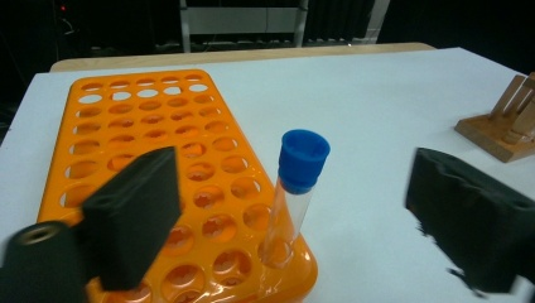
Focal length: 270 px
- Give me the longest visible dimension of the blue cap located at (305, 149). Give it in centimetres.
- 2.2 cm.
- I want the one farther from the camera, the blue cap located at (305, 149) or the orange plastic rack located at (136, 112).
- The orange plastic rack.
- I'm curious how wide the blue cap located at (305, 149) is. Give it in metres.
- 0.015 m.
